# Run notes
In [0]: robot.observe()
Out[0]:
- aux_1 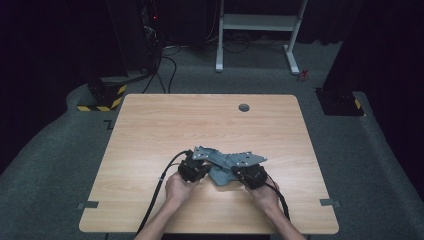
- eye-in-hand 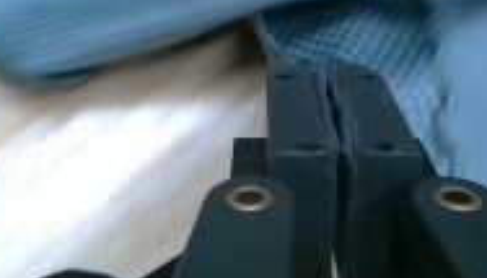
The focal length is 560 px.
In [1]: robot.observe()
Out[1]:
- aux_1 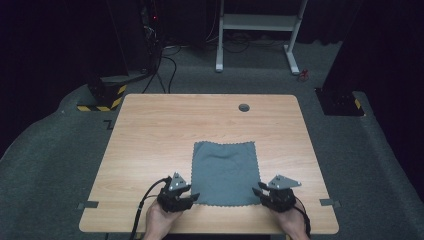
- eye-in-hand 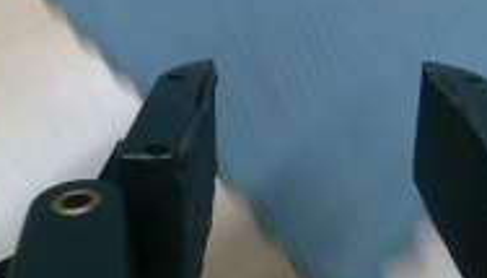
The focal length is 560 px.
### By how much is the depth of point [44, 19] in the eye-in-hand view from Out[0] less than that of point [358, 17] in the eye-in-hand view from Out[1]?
0.031 metres

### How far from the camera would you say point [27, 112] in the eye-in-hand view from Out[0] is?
Approx. 0.139 metres

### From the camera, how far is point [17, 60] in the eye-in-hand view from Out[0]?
Approx. 0.121 metres

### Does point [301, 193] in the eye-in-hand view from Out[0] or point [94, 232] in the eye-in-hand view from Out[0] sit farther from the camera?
Point [94, 232] in the eye-in-hand view from Out[0]

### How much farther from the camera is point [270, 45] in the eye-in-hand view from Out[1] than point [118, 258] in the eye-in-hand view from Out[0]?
0.020 metres

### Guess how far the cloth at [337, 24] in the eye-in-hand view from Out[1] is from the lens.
Approx. 0.152 metres

